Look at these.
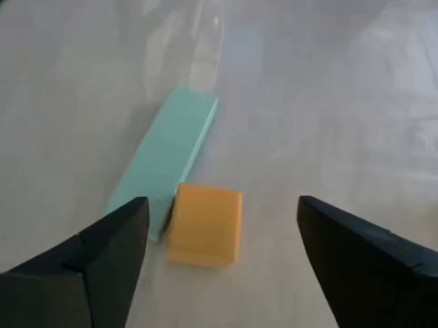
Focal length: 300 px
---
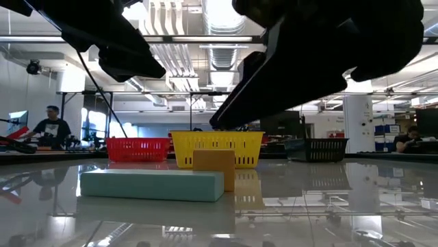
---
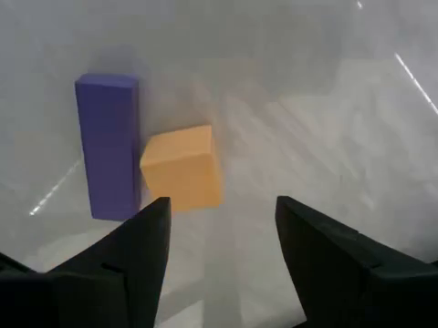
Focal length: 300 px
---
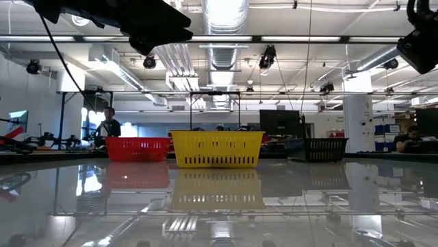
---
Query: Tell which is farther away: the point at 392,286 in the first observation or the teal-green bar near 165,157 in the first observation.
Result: The teal-green bar near 165,157 in the first observation.
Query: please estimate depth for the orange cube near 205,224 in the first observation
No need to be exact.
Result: 0.12 metres.
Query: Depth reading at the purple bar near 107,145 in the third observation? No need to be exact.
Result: 0.13 metres.
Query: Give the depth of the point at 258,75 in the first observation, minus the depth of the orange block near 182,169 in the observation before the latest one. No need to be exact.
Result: 0.09 metres.
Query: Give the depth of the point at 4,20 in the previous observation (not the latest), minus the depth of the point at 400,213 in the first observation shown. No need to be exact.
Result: -0.06 metres.
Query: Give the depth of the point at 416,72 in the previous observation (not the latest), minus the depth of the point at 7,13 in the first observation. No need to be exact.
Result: -0.07 metres.
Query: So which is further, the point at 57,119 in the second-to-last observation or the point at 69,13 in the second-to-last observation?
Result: The point at 57,119 in the second-to-last observation.
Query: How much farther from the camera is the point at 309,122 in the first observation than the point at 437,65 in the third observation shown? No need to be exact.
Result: 0.07 metres.
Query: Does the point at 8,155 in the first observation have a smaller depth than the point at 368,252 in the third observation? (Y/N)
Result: N.
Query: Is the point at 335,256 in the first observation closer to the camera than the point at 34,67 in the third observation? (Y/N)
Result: Y.
